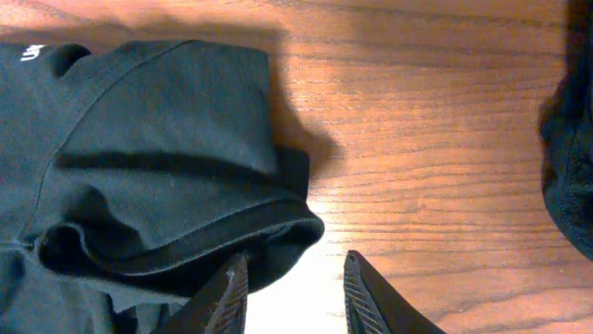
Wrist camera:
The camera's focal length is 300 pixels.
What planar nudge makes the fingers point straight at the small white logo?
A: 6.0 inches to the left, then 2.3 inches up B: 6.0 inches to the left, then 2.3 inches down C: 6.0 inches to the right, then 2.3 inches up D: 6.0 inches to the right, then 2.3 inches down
A

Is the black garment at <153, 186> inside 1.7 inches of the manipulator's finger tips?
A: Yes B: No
B

